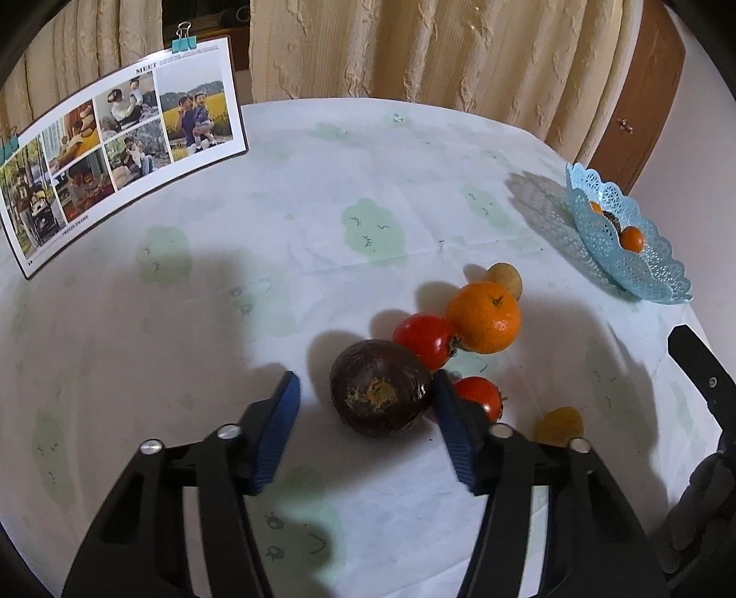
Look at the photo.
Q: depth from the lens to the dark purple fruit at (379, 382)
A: Roughly 4.1 in.
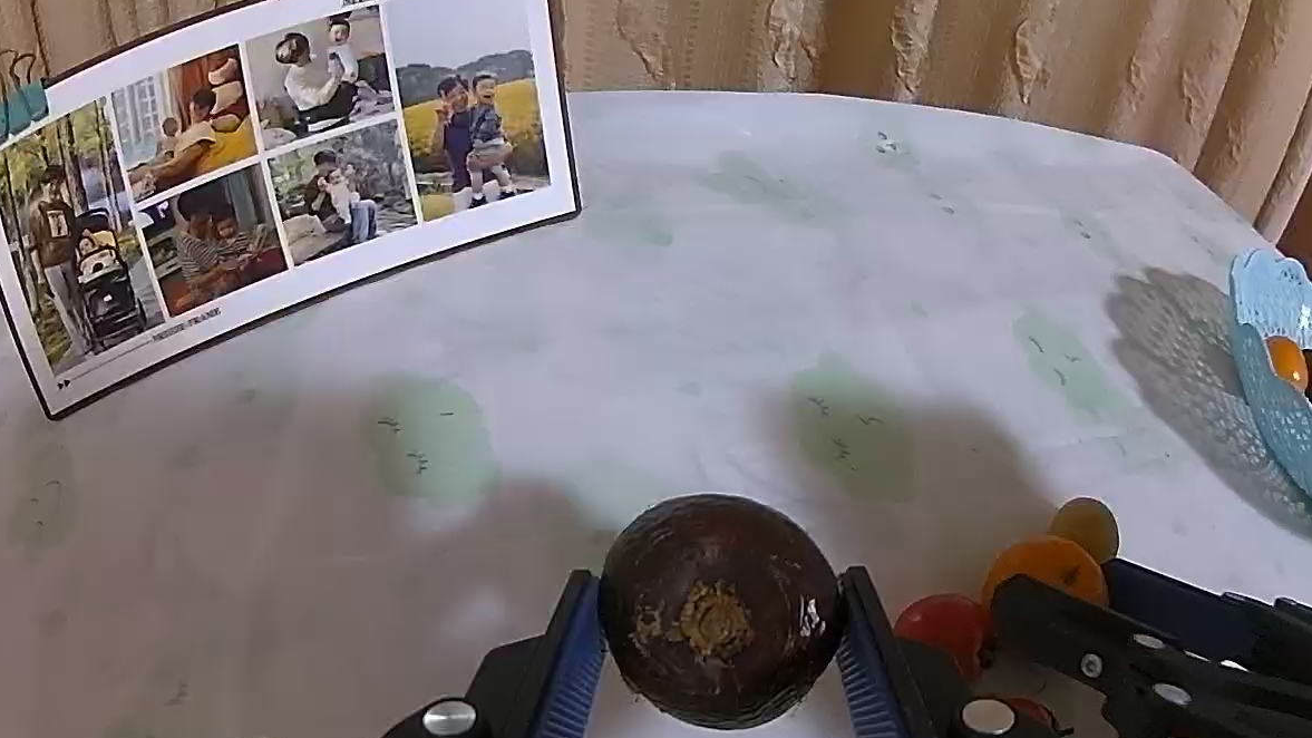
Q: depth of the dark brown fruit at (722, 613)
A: Roughly 4.1 in.
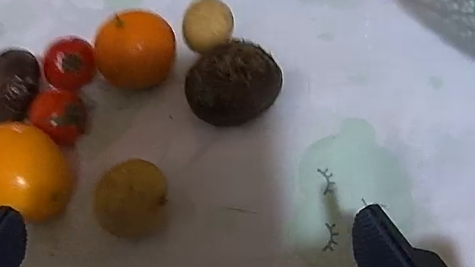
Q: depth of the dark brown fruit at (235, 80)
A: Roughly 6.2 in.
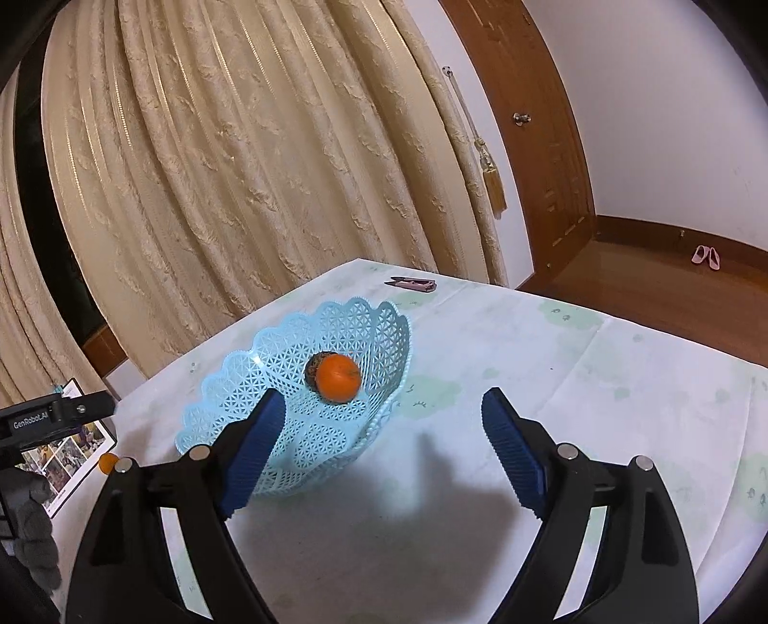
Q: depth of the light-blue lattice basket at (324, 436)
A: Roughly 8.4 in.
